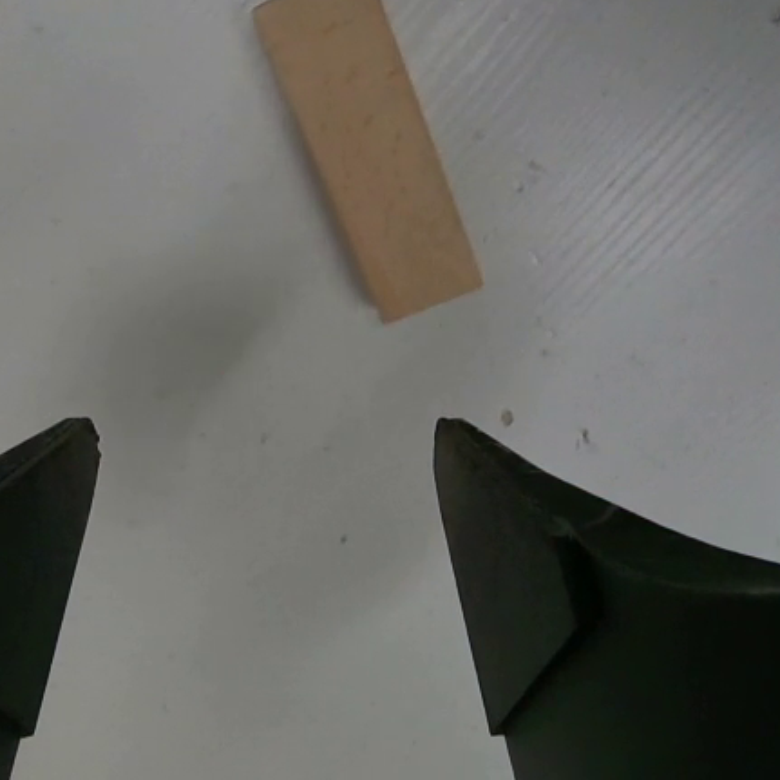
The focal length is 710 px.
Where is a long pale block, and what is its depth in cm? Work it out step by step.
Pixel: (328, 38)
Endpoints: (315, 163), (425, 121)
Size in pixels = √((425 - 315)² + (163 - 121)²) = 118 px
True size ≈ 2.9 cm
Depth = focal length × true size / size in pixels = 710 × 2.9 / 118 = 17.4 cm
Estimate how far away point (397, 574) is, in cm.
25.4
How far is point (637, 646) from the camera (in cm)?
6.3
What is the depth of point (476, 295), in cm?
21.1
